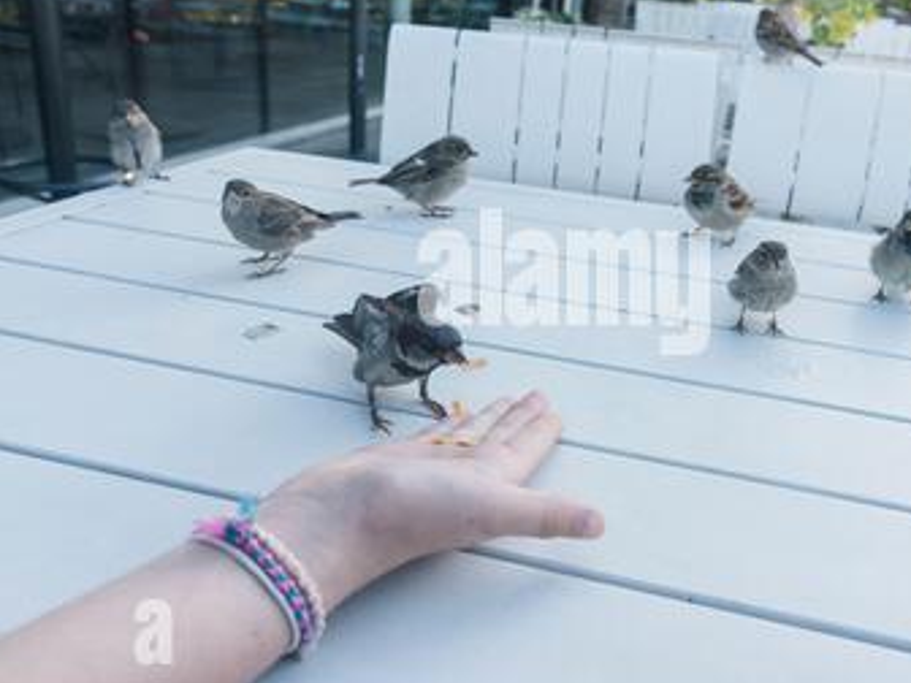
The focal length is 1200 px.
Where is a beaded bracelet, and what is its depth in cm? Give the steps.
Pixel: (272, 575)
Edges: (220, 519), (321, 635)
Size in the image = √((321 − 220)² + (635 − 519)²) = 154 px
Real size ≈ 6.5 cm
Depth = focal length × real size ÷ size in the image = 1200 × 6.5 ÷ 154 = 50.6 cm
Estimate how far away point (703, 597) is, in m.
0.54
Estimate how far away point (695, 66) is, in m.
1.20
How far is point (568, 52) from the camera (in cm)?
121.1
